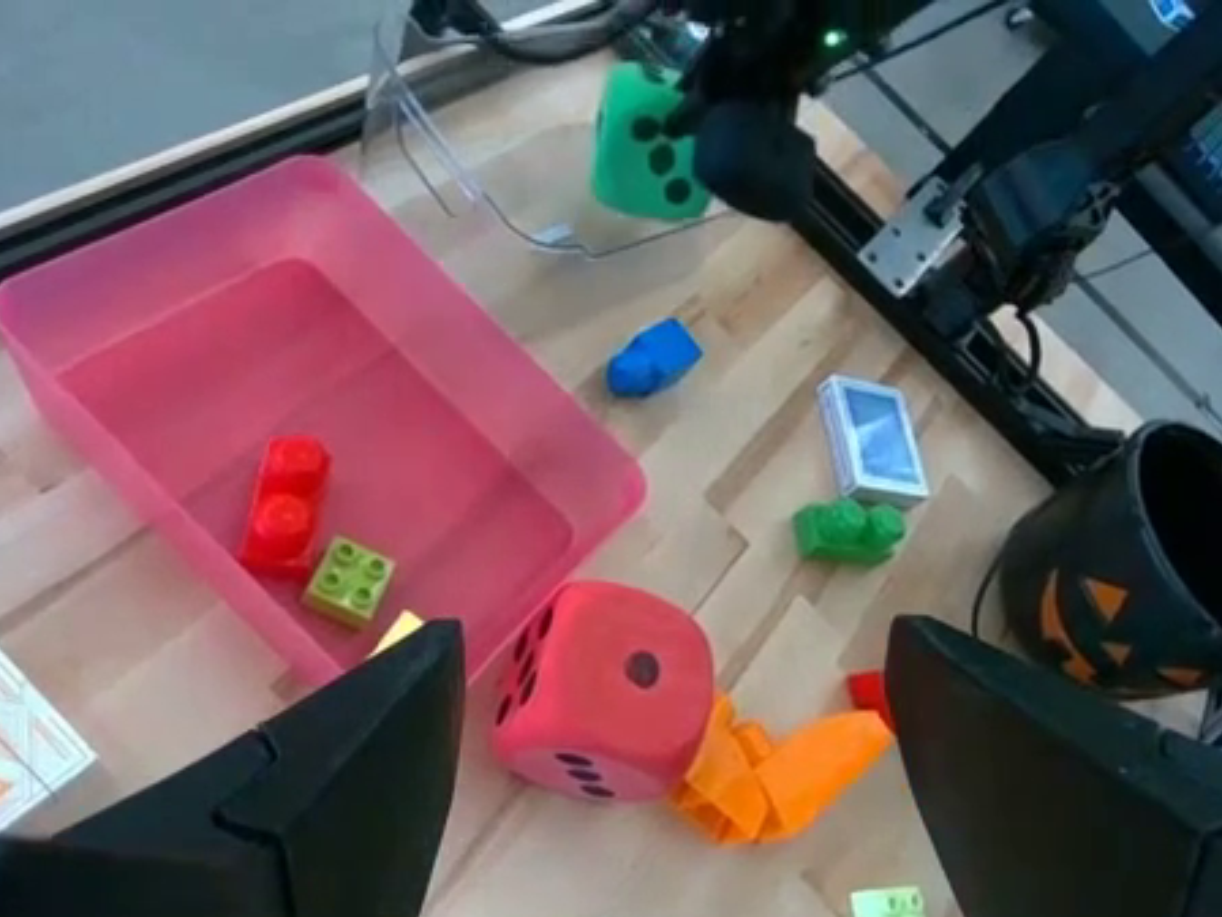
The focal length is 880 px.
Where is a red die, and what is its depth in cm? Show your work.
Pixel: (605, 689)
Edge pixels: (514, 662), (702, 725)
Apparent span = √((702 − 514)² + (725 − 662)²) = 198 px
Physical span ≈ 8.9 cm
Depth = focal length × physical span ÷ apparent span = 880 × 8.9 ÷ 198 = 39.6 cm
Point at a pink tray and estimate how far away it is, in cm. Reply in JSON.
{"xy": [254, 322], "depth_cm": 47.5}
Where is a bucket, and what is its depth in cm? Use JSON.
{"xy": [1160, 575], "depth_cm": 51.3}
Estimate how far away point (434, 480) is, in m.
0.480
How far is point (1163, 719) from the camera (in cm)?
65.7
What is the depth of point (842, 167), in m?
0.778
